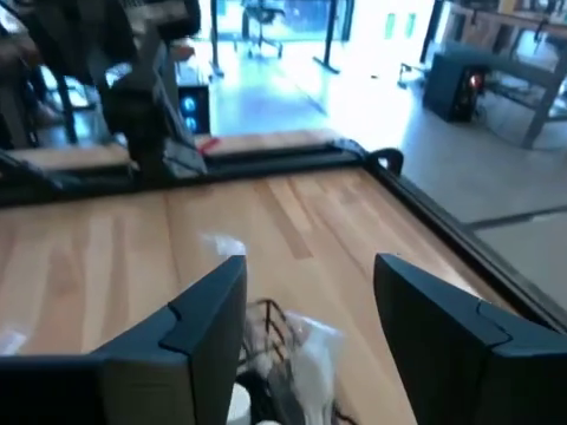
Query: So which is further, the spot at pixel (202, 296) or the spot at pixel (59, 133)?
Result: spot at pixel (59, 133)
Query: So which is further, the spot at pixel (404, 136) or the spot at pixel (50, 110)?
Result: spot at pixel (404, 136)
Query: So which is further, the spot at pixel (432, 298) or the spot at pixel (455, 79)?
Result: spot at pixel (455, 79)
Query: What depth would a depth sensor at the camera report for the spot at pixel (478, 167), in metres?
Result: 2.55
